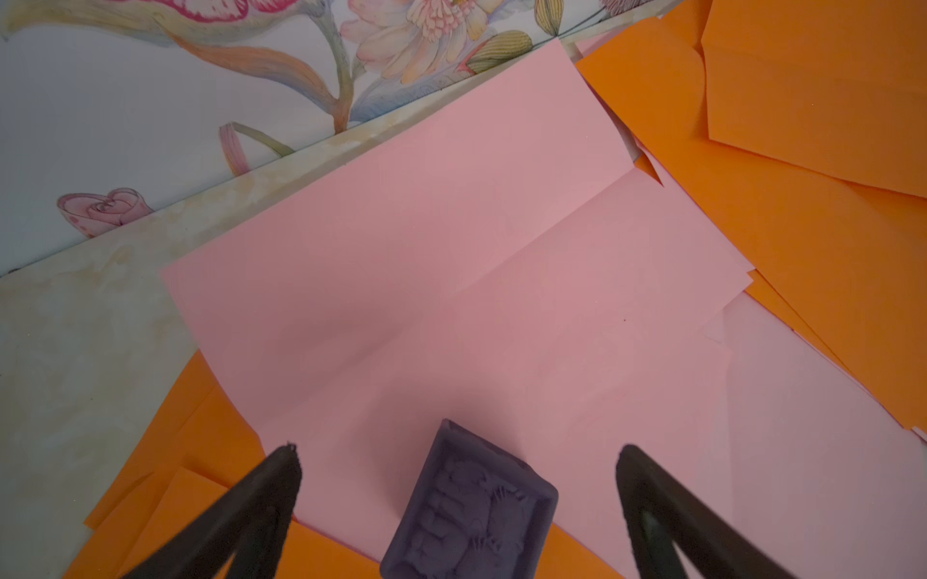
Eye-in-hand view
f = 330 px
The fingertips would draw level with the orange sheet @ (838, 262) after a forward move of 13 cm.
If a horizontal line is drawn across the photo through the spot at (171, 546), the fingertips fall above it.
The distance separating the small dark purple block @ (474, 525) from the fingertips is 5 cm.
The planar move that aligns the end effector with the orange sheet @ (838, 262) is 24 cm to the right and 1 cm up.
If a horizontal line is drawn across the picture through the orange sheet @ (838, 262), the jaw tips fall below it.
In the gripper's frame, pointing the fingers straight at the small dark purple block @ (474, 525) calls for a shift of 1 cm to the right and 5 cm down.
